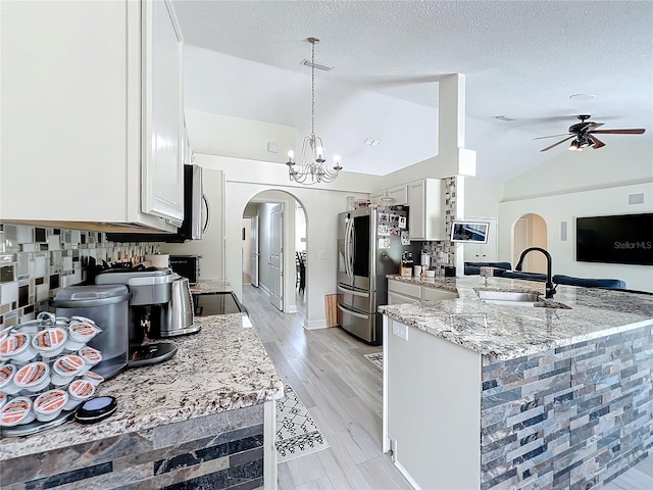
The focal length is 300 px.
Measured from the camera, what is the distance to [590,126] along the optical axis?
4016 millimetres

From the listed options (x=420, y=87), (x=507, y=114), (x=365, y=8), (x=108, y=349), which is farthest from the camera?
(x=507, y=114)

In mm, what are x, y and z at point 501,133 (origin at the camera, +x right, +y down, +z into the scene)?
(3370, -2152, 5691)

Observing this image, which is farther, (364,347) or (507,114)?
(507,114)

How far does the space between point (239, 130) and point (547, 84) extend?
13.4 ft

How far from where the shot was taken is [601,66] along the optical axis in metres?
3.08

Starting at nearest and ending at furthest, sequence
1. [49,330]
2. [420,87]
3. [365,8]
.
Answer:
[49,330] < [365,8] < [420,87]

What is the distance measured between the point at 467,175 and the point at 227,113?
346 centimetres

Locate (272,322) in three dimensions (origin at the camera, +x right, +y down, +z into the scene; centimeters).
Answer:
(-90, 129, 494)

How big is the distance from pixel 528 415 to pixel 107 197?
178cm

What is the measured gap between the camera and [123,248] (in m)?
2.03

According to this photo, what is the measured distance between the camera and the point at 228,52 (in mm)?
3045

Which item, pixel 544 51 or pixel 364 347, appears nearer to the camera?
pixel 544 51

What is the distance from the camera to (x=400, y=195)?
409cm

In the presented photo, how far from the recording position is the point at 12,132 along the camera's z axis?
68cm

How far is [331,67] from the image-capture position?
3260 mm

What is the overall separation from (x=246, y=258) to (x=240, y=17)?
8.44 metres

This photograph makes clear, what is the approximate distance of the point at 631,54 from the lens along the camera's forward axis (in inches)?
112

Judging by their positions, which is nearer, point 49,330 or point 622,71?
point 49,330

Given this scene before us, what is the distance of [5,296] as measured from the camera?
807mm

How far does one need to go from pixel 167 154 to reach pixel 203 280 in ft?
8.87

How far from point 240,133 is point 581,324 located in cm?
454

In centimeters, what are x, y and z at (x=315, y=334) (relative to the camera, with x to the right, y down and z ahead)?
(-16, 130, 432)
